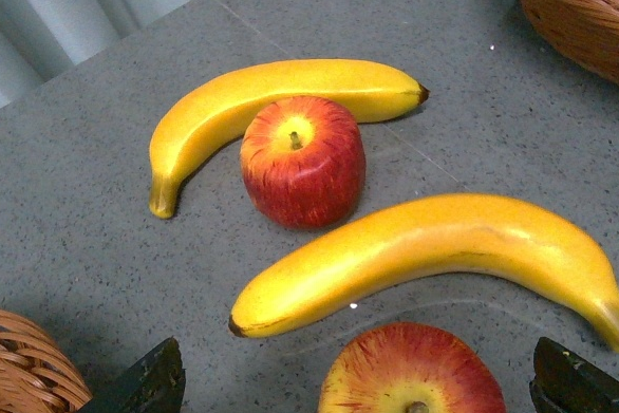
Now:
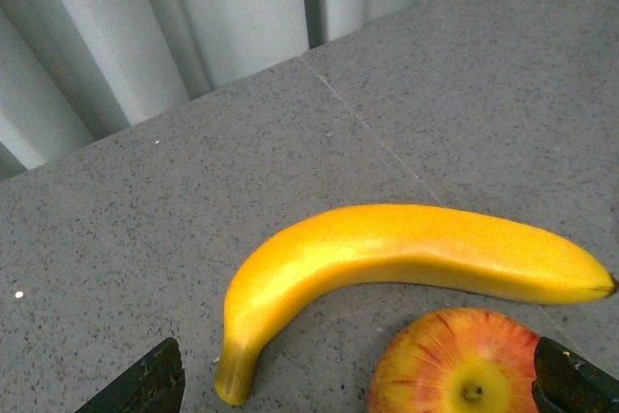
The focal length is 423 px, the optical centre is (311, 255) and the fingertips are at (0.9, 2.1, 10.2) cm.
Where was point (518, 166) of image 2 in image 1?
[373, 39]
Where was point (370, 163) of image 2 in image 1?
[261, 56]
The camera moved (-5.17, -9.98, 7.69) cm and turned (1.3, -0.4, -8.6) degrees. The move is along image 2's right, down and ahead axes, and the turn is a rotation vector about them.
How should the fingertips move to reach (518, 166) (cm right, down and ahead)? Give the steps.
Match in image 1: (373, 39)
Lens distortion: small
Corrected for the turn = (373, 39) rotated by (-1.3, 0.4, 8.6) degrees = (406, 62)
Parallax in x = 406 - 518 = -112 px
Pixels from centre = 406 - 311 = 95 px
Depth = (focal length × move right - pixels from centre × move ahead) / parallax = (423 × (-5.17) - 95 × 7.69) / (-112) = (-2186.91 - 730.55) / (-112) = -2917.46 / (-112) = 26.0 cm
Right of the camera = (x - centre x) × depth / focal length = (518 - 311) × 26.0 / 423 = 12.7 cm
Down from the camera = (y - centre y) × depth / focal length = (166 - 255) × 26.0 / 423 = -5.5 cm
From the fingertips = (right, down, depth) - fingertips = (12.7, -5.5, 26.0) - (0.9, 2.1, 10.2) = (11.8, -7.6, 15.8) cm
Between the fingers? no
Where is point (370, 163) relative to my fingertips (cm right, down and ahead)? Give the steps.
Match in image 1: (261, 56)
Lens distortion: small
Corrected for the turn = (261, 56) rotated by (-1.3, 0.4, 8.6) degrees = (294, 63)
Parallax in y = 63 - 163 = -100 px
Pixels from centre = 63 - 255 = -192 px
Depth = (focal length × move down - pixels from centre × move ahead) / parallax = (423 × (-9.98) - (-192) × 7.69) / (-100) = (-4221.54 - (-1476.48)) / (-100) = -2745.06 / (-100) = 27.5 cm
Right of the camera = (x - centre x) × depth / focal length = (370 - 311) × 27.5 / 423 = 3.8 cm
Down from the camera = (y - centre y) × depth / focal length = (163 - 255) × 27.5 / 423 = -6.0 cm
From the fingertips = (right, down, depth) - fingertips = (3.8, -6.0, 27.5) - (0.9, 2.1, 10.2) = (2.9, -8.1, 17.3) cm
Between the fingers? no
